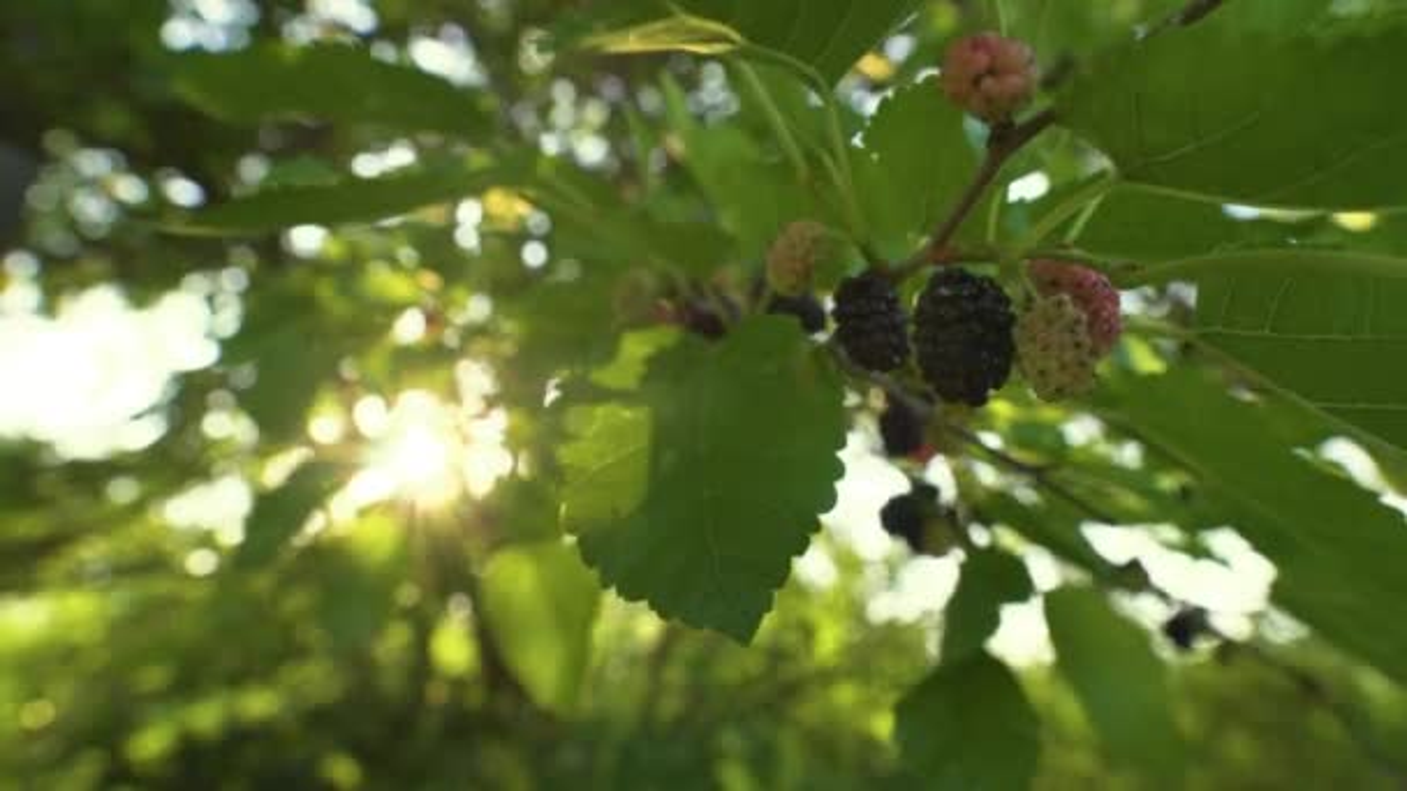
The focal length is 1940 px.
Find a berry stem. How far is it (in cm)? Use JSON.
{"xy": [977, 186], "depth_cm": 27.4}
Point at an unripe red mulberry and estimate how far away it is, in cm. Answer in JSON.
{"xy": [1056, 348], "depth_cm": 27.8}
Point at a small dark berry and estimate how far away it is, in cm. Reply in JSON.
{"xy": [963, 336], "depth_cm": 27.9}
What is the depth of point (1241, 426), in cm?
30.1
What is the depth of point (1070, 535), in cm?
34.5
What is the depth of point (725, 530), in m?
0.276
